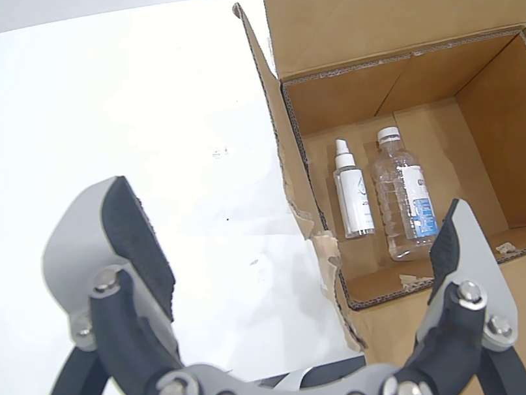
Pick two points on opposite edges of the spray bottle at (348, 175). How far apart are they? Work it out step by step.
Real size ~ 13.7 cm
Edges: (341, 139), (361, 235)
Apparent size = sqrt((361 - 341)**2 + (235 - 139)**2) = 98 px
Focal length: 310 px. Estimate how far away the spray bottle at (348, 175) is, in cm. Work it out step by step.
Distance = focal length * real size / apparent size = 310 * 13.7 / 98 = 43.3 cm
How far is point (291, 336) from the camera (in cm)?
41.5
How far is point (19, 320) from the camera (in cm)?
39.9
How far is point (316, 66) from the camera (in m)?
0.321
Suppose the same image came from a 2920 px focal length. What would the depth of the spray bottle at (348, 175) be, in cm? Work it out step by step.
Distance = focal length * real size / apparent size = 2920 * 13.7 / 98 = 408.2 cm
